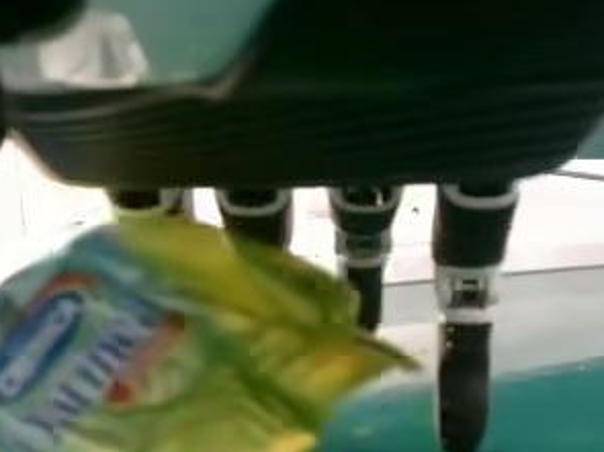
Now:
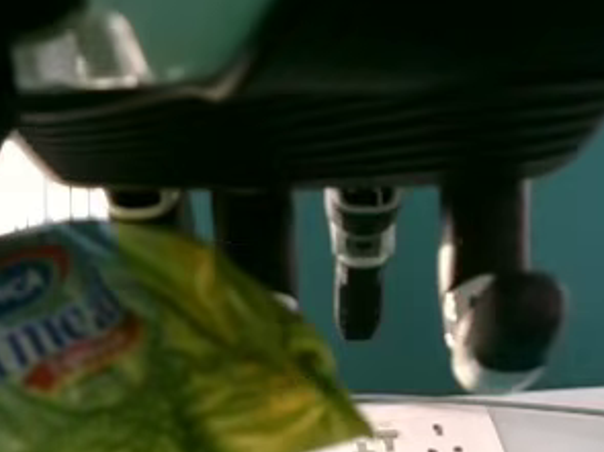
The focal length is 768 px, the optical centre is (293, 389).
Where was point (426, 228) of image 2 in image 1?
out of view
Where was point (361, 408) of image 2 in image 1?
hidden
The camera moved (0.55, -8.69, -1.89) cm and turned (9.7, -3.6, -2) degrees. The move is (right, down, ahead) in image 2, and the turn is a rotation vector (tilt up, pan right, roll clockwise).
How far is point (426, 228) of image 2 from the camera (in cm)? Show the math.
Match in image 1: out of view, so can't triangulate
Depth by eye: about 69.1 cm
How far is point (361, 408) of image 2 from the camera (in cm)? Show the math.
Match in image 1: hidden, so can't triangulate
Depth by eye: about 66.0 cm
